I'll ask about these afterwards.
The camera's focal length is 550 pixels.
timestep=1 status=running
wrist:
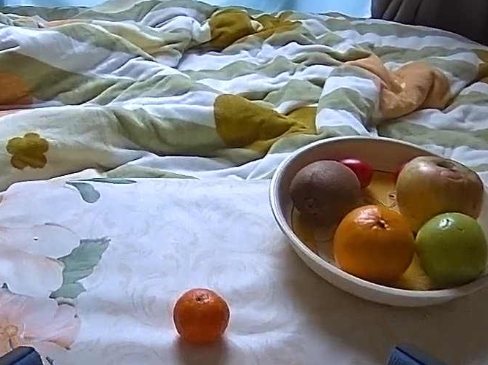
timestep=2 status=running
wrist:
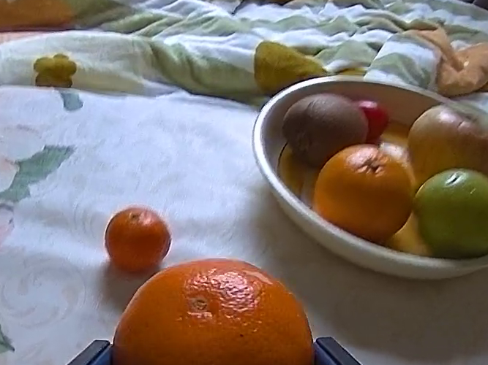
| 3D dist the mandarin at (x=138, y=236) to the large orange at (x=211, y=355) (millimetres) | 173 |
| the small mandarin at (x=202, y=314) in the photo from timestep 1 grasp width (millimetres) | 36 |
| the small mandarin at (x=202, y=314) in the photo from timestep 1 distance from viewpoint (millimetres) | 338 |
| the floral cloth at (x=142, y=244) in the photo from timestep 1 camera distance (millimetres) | 420 |
